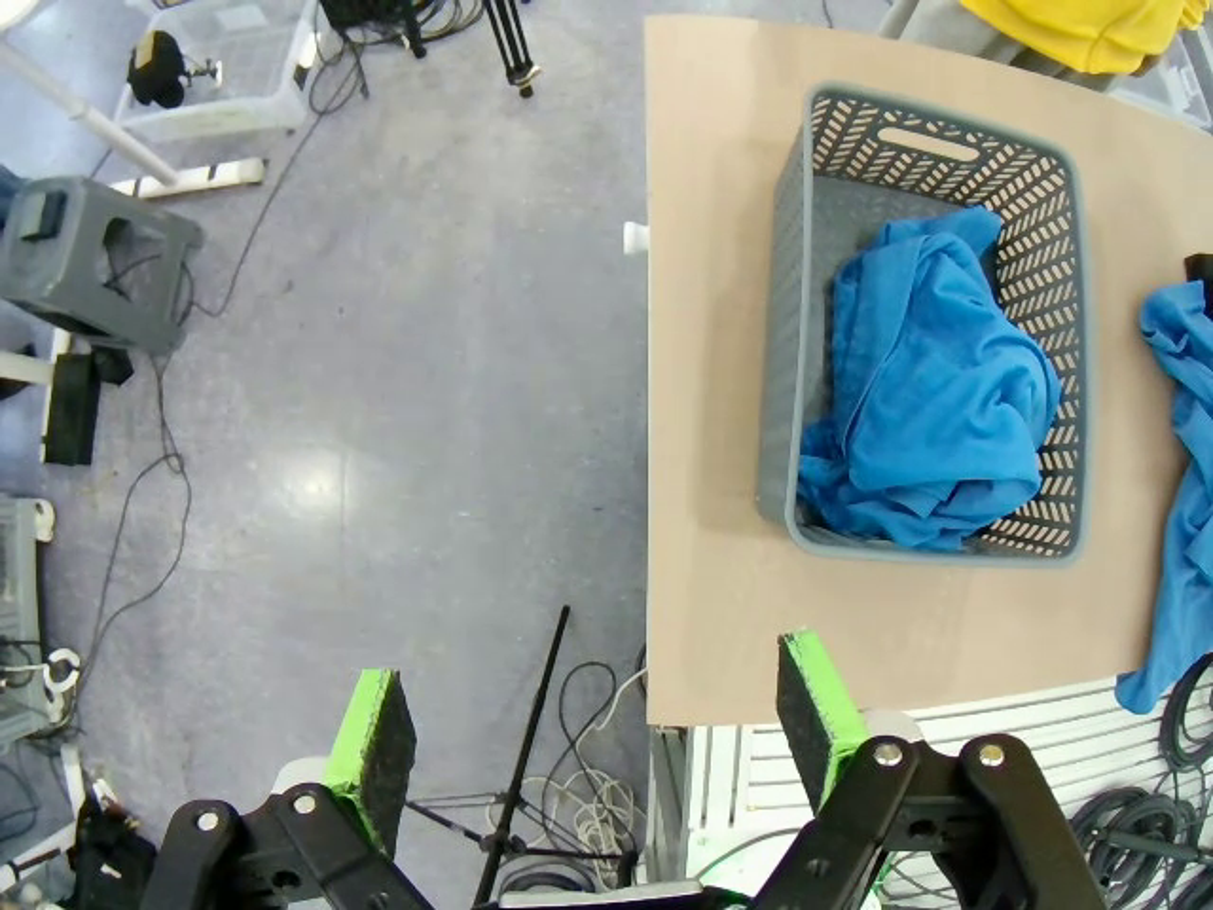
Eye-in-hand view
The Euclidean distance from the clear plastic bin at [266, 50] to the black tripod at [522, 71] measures 29.3 inches.
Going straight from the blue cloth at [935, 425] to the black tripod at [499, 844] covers 37.5 inches.
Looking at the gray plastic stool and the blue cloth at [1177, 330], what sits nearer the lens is the blue cloth.
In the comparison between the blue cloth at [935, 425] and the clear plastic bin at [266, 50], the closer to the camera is the blue cloth.
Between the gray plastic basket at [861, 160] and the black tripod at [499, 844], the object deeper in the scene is the black tripod.
